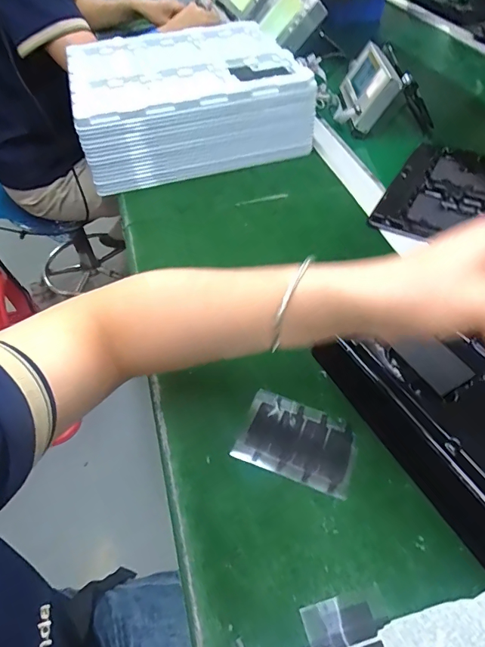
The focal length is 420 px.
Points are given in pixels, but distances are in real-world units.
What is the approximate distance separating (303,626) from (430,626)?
81 millimetres

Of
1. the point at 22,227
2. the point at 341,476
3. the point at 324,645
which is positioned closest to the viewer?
the point at 324,645

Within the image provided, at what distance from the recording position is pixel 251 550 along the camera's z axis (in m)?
0.30

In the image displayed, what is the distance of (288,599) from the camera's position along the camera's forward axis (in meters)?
0.28

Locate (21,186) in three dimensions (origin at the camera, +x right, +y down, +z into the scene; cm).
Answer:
(-56.9, -35.3, 109.1)

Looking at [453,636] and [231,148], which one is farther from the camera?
[231,148]

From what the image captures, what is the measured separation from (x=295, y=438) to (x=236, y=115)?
0.44 m

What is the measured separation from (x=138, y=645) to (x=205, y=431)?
24.0cm

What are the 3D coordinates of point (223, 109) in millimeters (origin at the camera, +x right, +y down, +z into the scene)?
(-26, -285, 565)

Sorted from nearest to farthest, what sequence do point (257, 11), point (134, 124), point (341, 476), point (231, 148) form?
point (341, 476) < point (134, 124) < point (231, 148) < point (257, 11)

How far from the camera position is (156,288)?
1.009 feet

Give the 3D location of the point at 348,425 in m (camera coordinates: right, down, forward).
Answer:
(0.090, 0.086, 0.359)

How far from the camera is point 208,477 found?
0.33 metres

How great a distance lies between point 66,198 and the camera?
1063 millimetres

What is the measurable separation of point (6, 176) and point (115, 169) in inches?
27.73

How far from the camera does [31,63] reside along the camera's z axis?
2.848 feet

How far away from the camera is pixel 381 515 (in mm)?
312

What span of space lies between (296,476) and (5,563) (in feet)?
0.66

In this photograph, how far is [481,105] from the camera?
1193mm

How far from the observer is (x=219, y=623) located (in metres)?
0.27

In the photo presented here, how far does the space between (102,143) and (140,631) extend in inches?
22.21

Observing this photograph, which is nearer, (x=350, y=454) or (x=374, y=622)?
(x=374, y=622)

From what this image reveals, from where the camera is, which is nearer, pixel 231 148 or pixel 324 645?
pixel 324 645
